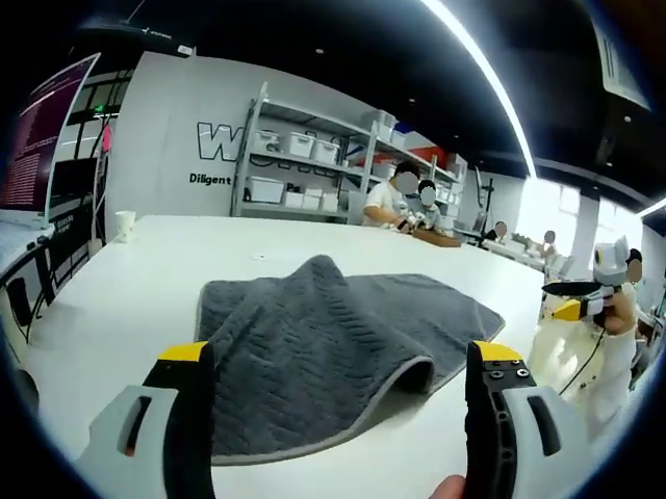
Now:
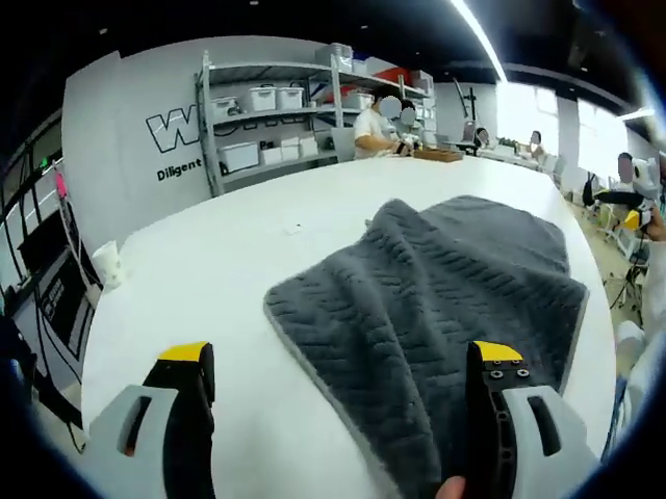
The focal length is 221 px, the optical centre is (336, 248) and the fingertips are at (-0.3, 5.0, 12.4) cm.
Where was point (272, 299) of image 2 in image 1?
[208, 287]
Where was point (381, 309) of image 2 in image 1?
[262, 319]
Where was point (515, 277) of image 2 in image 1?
[375, 332]
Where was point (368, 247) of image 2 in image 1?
[289, 282]
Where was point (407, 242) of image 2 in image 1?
[312, 285]
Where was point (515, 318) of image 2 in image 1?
[352, 359]
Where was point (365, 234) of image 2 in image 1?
[293, 273]
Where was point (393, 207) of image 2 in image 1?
[318, 259]
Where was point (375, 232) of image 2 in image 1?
[297, 273]
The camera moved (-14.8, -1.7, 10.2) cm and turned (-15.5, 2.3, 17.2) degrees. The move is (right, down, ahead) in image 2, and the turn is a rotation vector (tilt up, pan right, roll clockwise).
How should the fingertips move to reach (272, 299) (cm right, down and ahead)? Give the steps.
Match in image 1: (208, 287)
Lens distortion: too large to triangulate
Depth by eye: about 23.8 cm
Right of the camera: about -7.2 cm
Down from the camera: about 5.7 cm
From the fingertips = (right, down, depth) - fingertips = (-7.2, 5.7, 23.8) - (-0.3, 5.0, 12.4) = (-6.9, 0.7, 11.4) cm
Is that point where the fingertips would close? no
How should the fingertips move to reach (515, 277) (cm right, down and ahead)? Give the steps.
Match in image 1: (375, 332)
Lens distortion: too large to triangulate
Depth by eye: about 19.2 cm
Right of the camera: about 20.8 cm
Down from the camera: about 3.3 cm
From the fingertips = (right, down, depth) - fingertips = (20.8, 3.3, 19.2) - (-0.3, 5.0, 12.4) = (21.1, -1.7, 6.8) cm
Is that point where the fingertips would close? no
